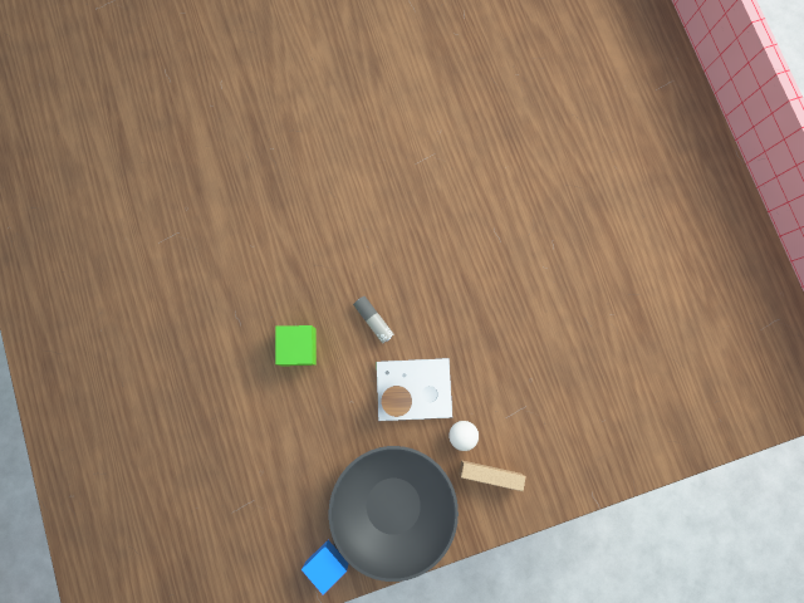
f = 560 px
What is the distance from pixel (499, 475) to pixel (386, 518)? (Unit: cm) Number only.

16.3

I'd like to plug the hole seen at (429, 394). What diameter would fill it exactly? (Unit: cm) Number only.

2.3

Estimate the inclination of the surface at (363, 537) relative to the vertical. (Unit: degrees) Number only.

60

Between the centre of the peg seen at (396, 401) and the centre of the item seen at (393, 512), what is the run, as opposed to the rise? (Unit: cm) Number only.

14.1

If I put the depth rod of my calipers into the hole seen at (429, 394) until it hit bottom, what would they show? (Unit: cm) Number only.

0.8

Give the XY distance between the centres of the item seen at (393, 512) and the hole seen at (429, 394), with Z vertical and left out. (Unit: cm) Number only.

15.8

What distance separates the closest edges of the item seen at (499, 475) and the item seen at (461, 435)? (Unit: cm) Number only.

1.4

